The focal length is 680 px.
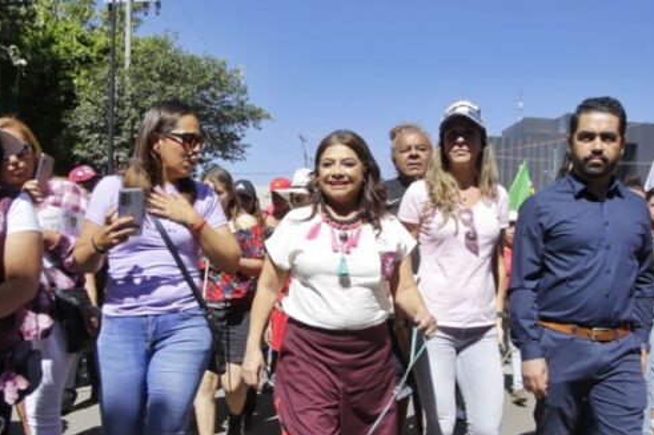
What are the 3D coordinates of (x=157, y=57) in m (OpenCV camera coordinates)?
(-7.97, -7.43, 33.17)

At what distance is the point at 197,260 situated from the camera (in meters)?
3.41

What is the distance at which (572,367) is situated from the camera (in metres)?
3.23

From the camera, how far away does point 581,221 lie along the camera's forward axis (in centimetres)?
331

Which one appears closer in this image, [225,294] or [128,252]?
[128,252]

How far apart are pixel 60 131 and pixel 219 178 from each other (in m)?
30.2

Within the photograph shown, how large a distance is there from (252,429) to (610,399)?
11.6ft

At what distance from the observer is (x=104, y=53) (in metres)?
35.9

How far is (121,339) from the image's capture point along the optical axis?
319 cm

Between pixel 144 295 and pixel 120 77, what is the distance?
98.5 ft

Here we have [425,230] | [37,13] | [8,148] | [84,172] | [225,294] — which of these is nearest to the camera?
[8,148]

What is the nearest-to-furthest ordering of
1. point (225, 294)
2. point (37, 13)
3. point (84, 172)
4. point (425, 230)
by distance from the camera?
point (425, 230)
point (225, 294)
point (84, 172)
point (37, 13)

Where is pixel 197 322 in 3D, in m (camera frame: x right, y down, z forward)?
(-0.61, 0.51, 3.22)

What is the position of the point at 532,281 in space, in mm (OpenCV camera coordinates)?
(1042, 331, 3444)

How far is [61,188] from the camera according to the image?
183 inches

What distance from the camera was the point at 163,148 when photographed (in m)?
3.20

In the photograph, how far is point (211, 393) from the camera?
14.0 ft

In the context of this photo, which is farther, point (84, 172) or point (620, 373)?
point (84, 172)

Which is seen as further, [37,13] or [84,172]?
[37,13]

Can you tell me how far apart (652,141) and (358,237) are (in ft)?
148

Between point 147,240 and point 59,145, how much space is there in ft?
107

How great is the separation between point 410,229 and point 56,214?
7.53 ft

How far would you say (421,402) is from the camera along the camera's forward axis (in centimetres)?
365
